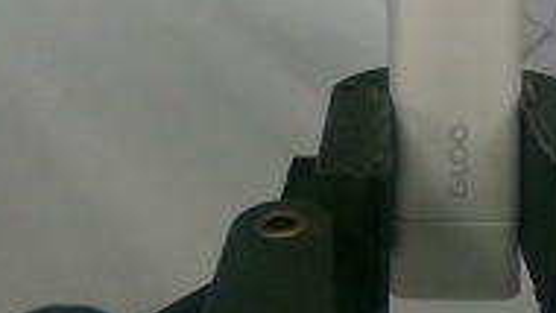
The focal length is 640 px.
How far off is the spot at <370, 127> from whoever took this picture in centimetres? No need to be exact. Spell it out. nine centimetres
Measure how far the spot at <147, 19> and the spot at <121, 103> are from each other. In centimetres, please. No need to be exact. Spell it out. five centimetres
How far does the spot at <297, 86> lie from the point of view of this shot in centimetres? No need to be exact. Spell it out. twenty-six centimetres
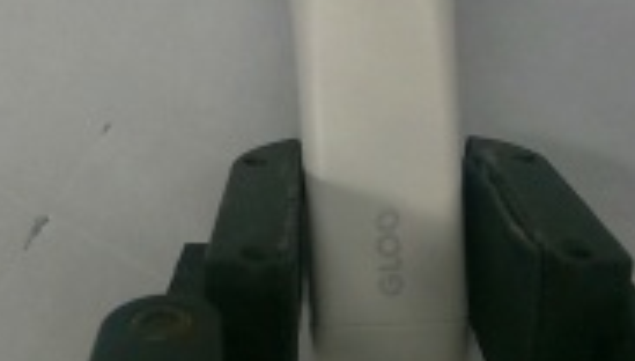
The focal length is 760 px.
How far off is the spot at <490, 109> from whoever took this picture in centimetres? No need to be exact. Spell it out. eleven centimetres
Measure how far the spot at <137, 178> and the spot at <379, 331> are from each other. In centimetres, please. No need to be exact. Spell it out. five centimetres
How far does the spot at <137, 178> lie from the point of view of this shot in centimetres? No need to be exact. Spell it out. eleven centimetres
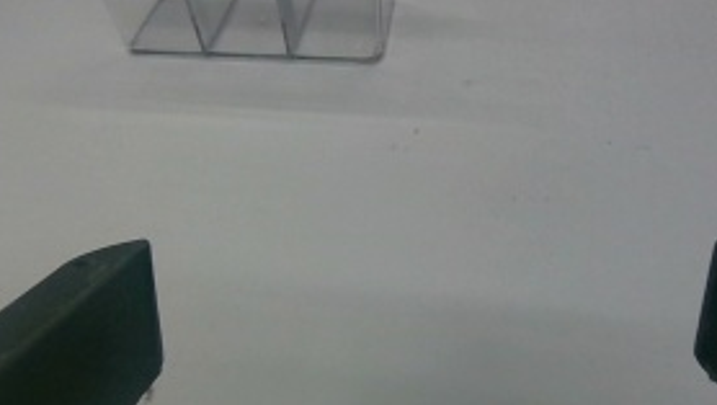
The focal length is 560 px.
How far off is the spot at <45, 122> from whoever took this picture in centimetres? No need to be exact. Spell it out. twenty-six centimetres
Measure how far the spot at <620, 135> and the spot at <45, 122> are from each other. In centimetres, please. No need to be exact. Spell it out. twenty-five centimetres
How far does the spot at <620, 135> lie from the point of view of this shot in centimetres? No need to be exact. Spell it out. twenty-two centimetres
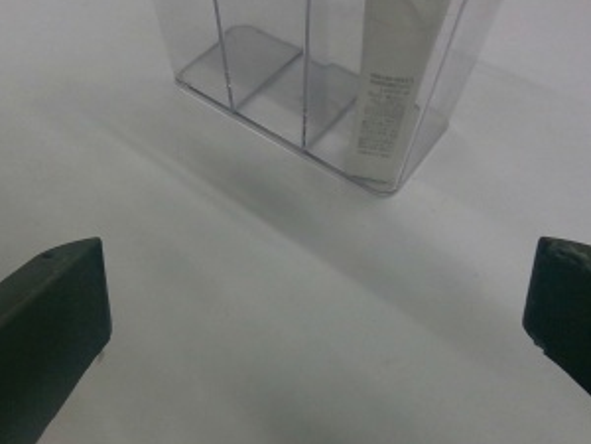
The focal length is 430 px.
How far off is the spot at <574, 28> from whoever took this picture in centimetres? No need to be exact. Spell it out. twenty-four centimetres
Measure how far the spot at <318, 334> and the spot at <574, 28> are from each other. In centimetres, please. No need to be exact. Spell it out. twenty-two centimetres
How far does the spot at <64, 344> lie from the point of view of this shot in centimetres? No need to be exact. Spell it out. seven centimetres
